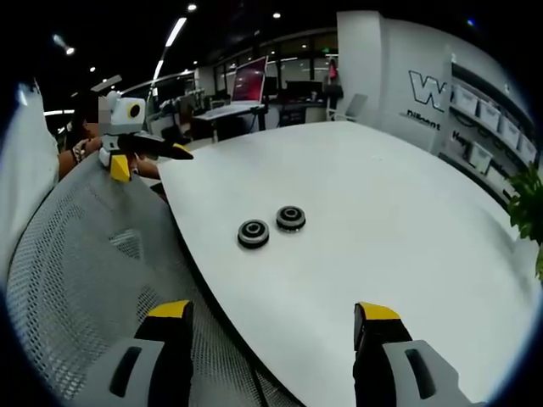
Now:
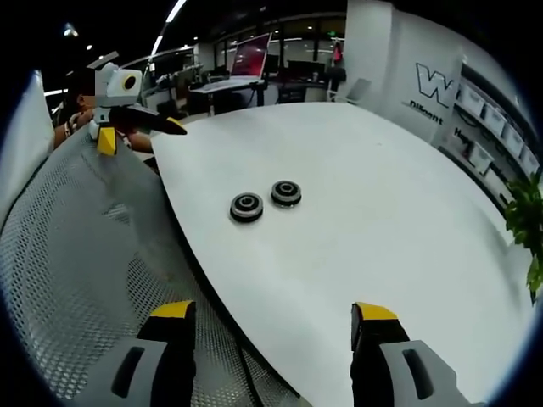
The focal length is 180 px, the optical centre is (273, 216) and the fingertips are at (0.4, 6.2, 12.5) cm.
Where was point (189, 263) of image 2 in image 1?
[198, 285]
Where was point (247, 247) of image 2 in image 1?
[255, 271]
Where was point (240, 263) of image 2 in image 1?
[248, 286]
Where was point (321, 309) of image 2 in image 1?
[325, 322]
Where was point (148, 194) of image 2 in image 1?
[156, 219]
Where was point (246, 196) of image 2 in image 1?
[252, 223]
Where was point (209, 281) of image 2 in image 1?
[219, 302]
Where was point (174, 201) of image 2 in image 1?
[183, 227]
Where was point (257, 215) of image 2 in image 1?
[263, 241]
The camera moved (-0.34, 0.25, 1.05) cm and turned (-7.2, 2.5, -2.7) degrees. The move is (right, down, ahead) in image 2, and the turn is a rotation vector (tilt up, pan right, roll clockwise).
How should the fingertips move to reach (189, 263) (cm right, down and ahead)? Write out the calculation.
In image 1: (198, 285)
Lens distortion: too large to triangulate
Depth by eye ≈ 20.8 cm
Right of the camera ≈ -10.8 cm
Down from the camera ≈ 6.0 cm
Offset = (right, down, depth) - fingertips = (-10.8, 6.0, 20.8) - (0.4, 6.2, 12.5) = (-11.2, -0.2, 8.3) cm
Between the fingers? no
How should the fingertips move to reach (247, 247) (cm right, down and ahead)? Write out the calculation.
In image 1: (255, 271)
Lens distortion: small
Corrected for the turn = (255, 271) rotated by (7.2, -2.5, 2.7) degrees = (246, 246)
Disparity in x = 246 - 247 = -1 px, too small to triangulate
Depth by eye ≈ 20.8 cm
Right of the camera = (x - centre x) · depth / focal length = (247 - 273) · 20.8 / 180 = -3.0 cm
Down from the camera = (y - centre y) · depth / focal length = (247 - 216) · 20.8 / 180 = 3.6 cm
Offset = (right, down, depth) - fingertips = (-3.0, 3.6, 20.8) - (0.4, 6.2, 12.5) = (-3.4, -2.6, 8.3) cm
Between the fingers? no
